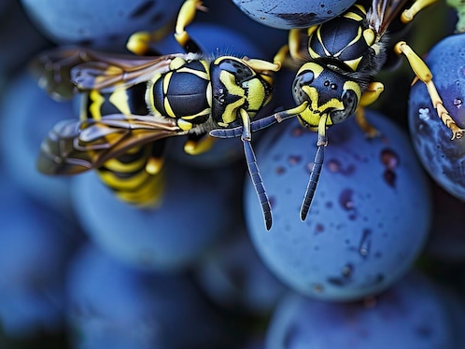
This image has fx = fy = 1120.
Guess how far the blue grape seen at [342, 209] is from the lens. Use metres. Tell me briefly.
About 0.086 m from the camera.
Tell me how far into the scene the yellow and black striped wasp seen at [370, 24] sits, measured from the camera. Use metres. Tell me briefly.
0.080 m from the camera.
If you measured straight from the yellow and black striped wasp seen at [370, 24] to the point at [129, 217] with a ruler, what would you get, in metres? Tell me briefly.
I get 0.034 m.
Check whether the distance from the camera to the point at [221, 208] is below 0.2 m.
Yes
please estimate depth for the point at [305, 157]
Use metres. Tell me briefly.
Maybe 0.087 m.
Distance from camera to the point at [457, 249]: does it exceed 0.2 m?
No
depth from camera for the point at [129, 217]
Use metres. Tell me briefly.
Roughly 0.101 m from the viewpoint.
